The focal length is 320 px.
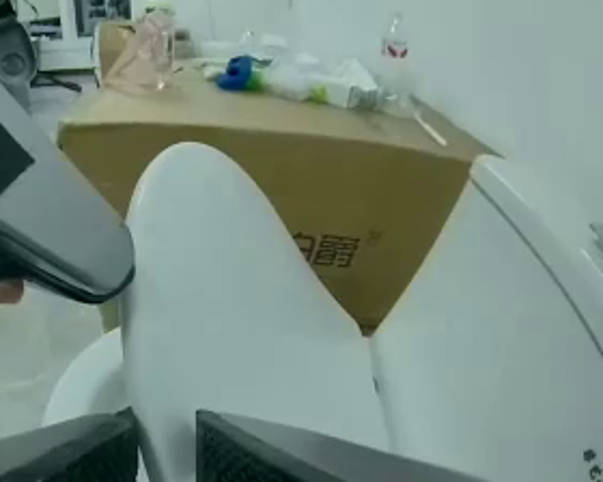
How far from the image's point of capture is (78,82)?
264.5 centimetres

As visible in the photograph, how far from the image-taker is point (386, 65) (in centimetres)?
84.2

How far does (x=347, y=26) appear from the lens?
1380 mm

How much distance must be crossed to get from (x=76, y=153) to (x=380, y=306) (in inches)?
27.67

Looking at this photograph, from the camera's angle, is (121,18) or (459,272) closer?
(459,272)

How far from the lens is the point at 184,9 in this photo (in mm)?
2882

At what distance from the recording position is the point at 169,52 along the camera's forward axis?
0.617 metres

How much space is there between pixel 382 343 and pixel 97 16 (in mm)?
4287

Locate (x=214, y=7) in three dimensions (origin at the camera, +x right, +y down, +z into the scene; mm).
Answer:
(-712, -2437, 2943)

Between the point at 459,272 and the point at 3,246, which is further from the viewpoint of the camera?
the point at 459,272

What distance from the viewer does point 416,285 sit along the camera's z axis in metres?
0.456

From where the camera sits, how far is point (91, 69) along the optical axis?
292.4 centimetres

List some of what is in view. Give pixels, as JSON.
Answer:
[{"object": "lid", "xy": [222, 265]}]

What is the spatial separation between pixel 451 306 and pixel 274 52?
1890mm

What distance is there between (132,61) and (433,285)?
2.267 ft

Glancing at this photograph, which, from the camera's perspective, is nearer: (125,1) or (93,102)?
(93,102)

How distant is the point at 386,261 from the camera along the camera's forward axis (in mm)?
700

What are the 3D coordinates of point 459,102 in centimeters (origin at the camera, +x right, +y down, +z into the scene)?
(38.1, -31.3, 76.3)
